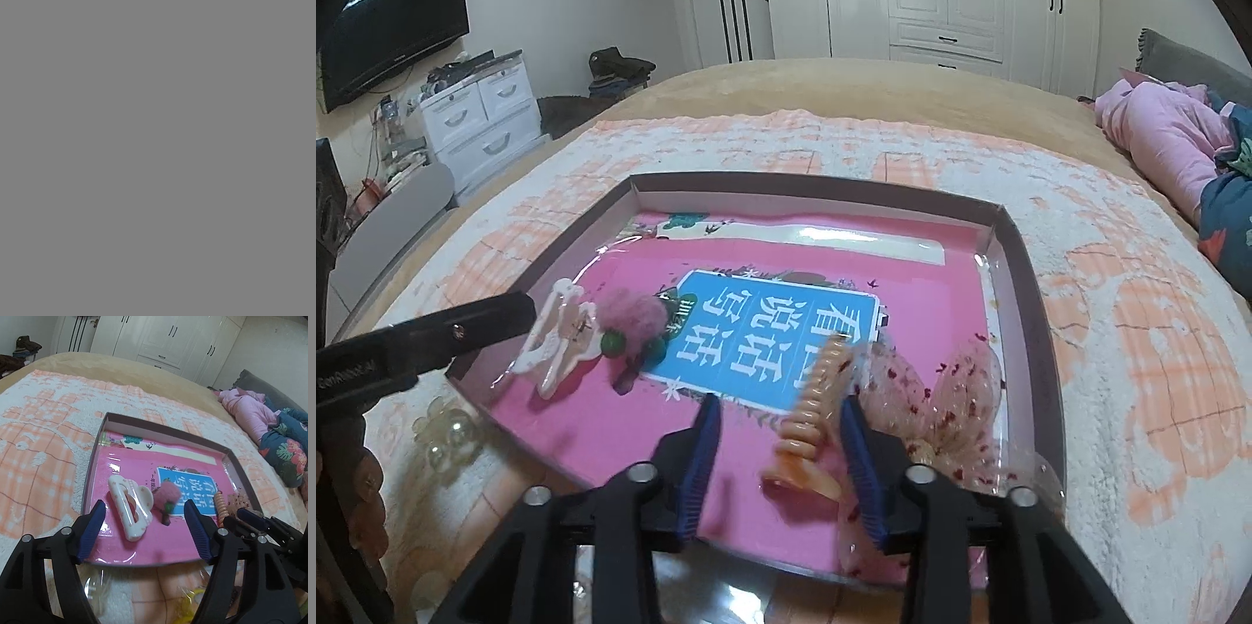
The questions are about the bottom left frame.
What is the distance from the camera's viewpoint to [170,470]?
0.813ft

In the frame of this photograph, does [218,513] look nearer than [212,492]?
Yes

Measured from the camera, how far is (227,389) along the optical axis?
2.131 meters

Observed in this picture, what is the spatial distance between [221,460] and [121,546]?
310 mm

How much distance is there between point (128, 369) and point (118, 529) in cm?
93.1

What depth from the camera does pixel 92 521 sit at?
0.272 ft

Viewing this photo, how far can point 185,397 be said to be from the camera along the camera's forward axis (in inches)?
26.64

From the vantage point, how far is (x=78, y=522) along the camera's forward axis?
0.251 ft

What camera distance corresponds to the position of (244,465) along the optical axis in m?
0.393

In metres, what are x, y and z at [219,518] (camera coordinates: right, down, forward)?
(0.109, 0.079, 0.213)

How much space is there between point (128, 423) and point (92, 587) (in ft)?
0.827

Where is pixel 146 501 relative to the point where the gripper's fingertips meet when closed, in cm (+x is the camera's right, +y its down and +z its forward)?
(0.2, 0.3, 2.6)

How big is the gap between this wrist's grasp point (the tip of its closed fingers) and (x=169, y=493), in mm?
53

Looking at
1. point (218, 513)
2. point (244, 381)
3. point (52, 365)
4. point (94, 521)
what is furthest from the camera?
point (244, 381)

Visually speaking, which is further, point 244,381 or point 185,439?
point 244,381

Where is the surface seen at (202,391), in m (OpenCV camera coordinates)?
(0.460, -0.714, 1.154)

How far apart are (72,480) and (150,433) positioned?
0.168m

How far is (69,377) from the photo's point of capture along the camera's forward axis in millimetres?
372

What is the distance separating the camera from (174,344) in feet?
5.754

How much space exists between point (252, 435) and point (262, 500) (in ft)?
1.848

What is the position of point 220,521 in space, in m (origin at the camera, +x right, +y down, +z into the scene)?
(0.109, 0.083, 0.209)

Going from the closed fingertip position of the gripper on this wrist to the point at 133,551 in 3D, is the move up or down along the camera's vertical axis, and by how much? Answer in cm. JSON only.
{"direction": "down", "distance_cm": 5.8}

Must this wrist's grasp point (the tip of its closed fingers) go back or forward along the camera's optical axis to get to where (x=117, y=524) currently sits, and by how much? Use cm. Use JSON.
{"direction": "forward", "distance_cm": 2.4}

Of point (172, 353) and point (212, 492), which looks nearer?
point (212, 492)

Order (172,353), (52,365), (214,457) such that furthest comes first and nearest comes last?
1. (172,353)
2. (52,365)
3. (214,457)

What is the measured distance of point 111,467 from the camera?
204 mm

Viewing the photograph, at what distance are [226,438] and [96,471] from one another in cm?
44.5
